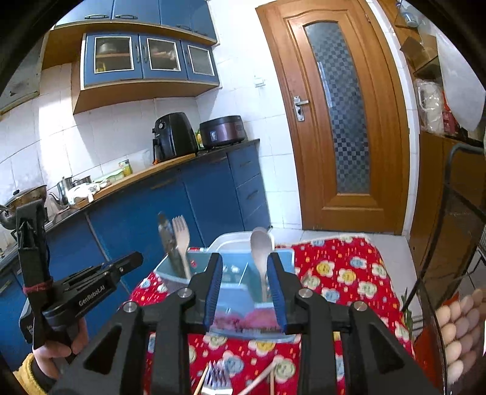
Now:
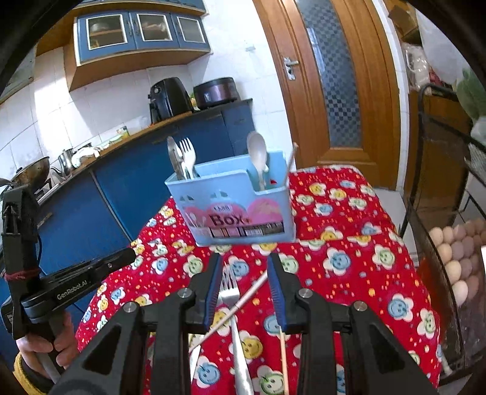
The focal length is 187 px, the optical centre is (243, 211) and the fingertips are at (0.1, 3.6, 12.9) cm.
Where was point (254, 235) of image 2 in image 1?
[251, 333]
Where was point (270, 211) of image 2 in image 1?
[269, 318]
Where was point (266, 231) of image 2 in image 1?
[265, 331]
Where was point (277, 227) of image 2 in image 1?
[276, 329]
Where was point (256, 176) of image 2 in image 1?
[258, 273]
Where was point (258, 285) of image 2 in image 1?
[252, 385]
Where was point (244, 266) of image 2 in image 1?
[239, 363]
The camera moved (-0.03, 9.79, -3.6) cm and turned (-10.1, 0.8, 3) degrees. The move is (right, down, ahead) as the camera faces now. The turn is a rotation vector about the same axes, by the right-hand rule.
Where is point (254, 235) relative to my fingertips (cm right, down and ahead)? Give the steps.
In image 1: (251, 333)
Lens distortion: too large to triangulate
Depth ≈ 30.0 cm
Right of the camera = (x − centre x) × depth / focal length = (254 − 243) × 30.0 / 187 = 1.8 cm
Down from the camera = (y − centre y) × depth / focal length = (235 − 211) × 30.0 / 187 = 3.9 cm
From the fingertips = (right, down, depth) − fingertips = (1.8, 3.9, 30.0) − (0.1, 3.6, 12.9) = (1.7, 0.3, 17.1) cm
Would closing now pinch that exact spot? no
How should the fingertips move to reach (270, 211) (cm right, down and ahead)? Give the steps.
In image 1: (269, 318)
Lens distortion: too large to triangulate
Depth ≈ 26.9 cm
Right of the camera = (x − centre x) × depth / focal length = (270 − 243) × 26.9 / 187 = 3.9 cm
Down from the camera = (y − centre y) × depth / focal length = (211 − 211) × 26.9 / 187 = 0.0 cm
From the fingertips = (right, down, depth) − fingertips = (3.9, 0.0, 26.9) − (0.1, 3.6, 12.9) = (3.8, -3.6, 14.0) cm
Would closing now pinch that exact spot? no
